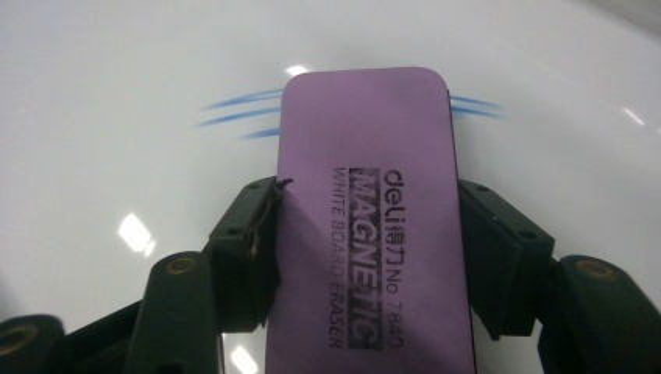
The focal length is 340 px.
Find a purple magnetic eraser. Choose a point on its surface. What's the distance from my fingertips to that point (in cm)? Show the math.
Where the fingertips would meet: pixel (356, 206), depth ~ 11.2 cm
Purple magnetic eraser: pixel (370, 315), depth ~ 7.8 cm
Forward = object depth - fingertip depth = 7.8 - 11.2 = -3.4 cm
Right of the fingertips ~ 0.0 cm
Down from the fingertips ~ 2.3 cm
Total distance = sqrt(forward**2 + right**2 + down**2) = sqrt((-3.4)**2 + 0.0**2 + 2.3**2) = 4.1 cm
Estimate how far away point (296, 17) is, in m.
0.148
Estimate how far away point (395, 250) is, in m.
0.081
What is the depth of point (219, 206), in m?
0.126
